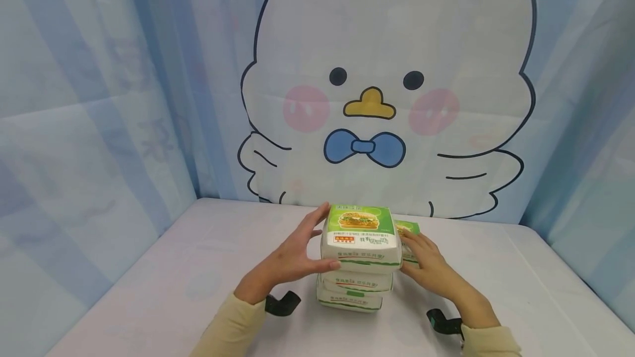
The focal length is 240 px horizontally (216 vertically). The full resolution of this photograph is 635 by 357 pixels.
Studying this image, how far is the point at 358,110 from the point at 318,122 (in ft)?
0.337

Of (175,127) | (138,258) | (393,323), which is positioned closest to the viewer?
(393,323)

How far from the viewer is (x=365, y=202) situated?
2.341 feet

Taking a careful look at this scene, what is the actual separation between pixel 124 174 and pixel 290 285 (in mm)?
429

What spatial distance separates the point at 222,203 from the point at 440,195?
0.642m

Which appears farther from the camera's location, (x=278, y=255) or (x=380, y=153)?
(x=380, y=153)

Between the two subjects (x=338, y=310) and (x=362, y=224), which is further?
(x=338, y=310)

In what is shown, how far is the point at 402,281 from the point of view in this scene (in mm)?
522

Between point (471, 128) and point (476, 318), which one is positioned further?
point (471, 128)

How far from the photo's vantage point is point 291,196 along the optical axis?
28.55 inches

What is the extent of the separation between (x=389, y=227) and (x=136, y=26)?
2.149 ft

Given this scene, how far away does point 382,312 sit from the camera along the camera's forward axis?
462 mm

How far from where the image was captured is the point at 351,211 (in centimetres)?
41.0

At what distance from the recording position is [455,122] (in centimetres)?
56.0

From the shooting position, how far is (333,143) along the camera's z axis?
62.3 centimetres

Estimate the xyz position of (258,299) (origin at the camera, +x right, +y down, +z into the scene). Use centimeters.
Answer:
(-8.3, 19.0, 34.9)

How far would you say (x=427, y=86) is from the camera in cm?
51.6

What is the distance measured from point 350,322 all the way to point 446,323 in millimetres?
163

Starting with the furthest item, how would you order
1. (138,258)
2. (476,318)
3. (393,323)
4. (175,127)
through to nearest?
1. (175,127)
2. (138,258)
3. (393,323)
4. (476,318)

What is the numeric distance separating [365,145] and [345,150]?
5.3cm

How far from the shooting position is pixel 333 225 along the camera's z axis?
1.269 ft

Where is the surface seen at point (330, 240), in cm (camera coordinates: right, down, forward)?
(2.3, 9.9, 36.0)

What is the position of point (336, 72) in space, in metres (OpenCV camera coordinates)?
(0.047, -0.263, 0.531)
